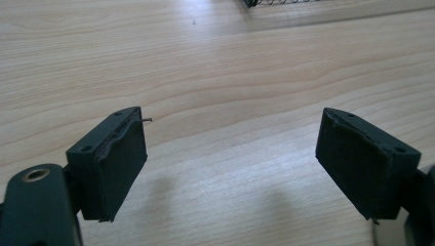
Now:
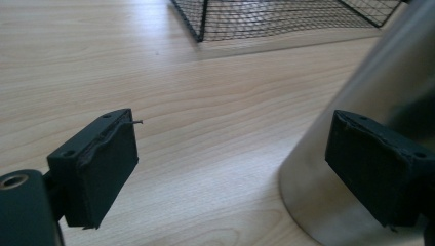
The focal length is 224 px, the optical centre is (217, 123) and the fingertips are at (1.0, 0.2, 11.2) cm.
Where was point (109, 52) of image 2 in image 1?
[134, 21]
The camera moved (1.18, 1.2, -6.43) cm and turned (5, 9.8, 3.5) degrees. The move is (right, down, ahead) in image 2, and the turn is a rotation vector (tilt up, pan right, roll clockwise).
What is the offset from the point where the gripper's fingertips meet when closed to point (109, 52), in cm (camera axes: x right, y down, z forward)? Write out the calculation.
Same point in image 1: (134, 21)
Lens distortion: small
Corrected for the turn = (134, 21) rotated by (-5, -9.8, -3.5) degrees = (85, 43)
Disparity in x = 85 - 109 = -24 px
Pixels from centre = 85 - 217 = -132 px
Depth = (focal length × move right - pixels from centre × move ahead) / disparity = (224 × 1.18 - (-132) × (-6.43)) / (-24) = (264.32 - 848.76) / (-24) = -584.44 / (-24) = 24.4 cm
Right of the camera ≈ -11.9 cm
Down from the camera ≈ -7.8 cm
From the fingertips = (right, down, depth) - fingertips = (-11.9, -7.8, 24.4) - (1.0, 0.2, 11.2) = (-12.9, -8.0, 13.2) cm
Between the fingers? no
